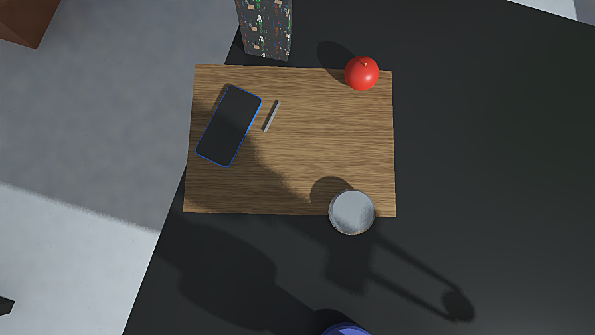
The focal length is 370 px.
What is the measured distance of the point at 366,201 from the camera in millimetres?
688

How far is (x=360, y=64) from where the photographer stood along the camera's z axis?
28.03 inches

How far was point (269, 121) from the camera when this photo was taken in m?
0.742

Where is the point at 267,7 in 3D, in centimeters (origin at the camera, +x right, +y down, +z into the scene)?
(-5.0, -26.3, 60.6)

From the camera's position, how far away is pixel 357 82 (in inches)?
28.34

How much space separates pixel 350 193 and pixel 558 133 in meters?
0.468

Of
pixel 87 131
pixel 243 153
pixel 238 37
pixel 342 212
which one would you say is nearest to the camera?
pixel 342 212

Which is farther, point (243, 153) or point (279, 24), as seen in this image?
point (243, 153)

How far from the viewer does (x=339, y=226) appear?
67.7 cm

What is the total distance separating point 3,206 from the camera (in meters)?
1.565

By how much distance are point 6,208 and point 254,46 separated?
1476 mm

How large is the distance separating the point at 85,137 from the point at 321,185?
135.4 cm

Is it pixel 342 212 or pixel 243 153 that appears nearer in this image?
pixel 342 212

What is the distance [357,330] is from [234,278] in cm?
24.1

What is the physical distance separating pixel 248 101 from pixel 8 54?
160.8 cm

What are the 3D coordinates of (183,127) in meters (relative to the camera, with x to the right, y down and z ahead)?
(-0.515, -0.182, 1.663)

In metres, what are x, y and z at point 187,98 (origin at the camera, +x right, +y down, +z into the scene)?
(-0.505, -0.319, 1.690)

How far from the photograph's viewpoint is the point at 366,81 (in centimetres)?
71.6

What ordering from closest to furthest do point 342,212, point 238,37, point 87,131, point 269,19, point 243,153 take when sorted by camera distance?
point 269,19, point 342,212, point 243,153, point 238,37, point 87,131

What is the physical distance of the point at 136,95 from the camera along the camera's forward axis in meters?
1.684

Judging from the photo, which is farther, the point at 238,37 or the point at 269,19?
the point at 238,37

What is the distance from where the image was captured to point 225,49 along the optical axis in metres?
1.745

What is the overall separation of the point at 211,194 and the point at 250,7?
13.63 inches
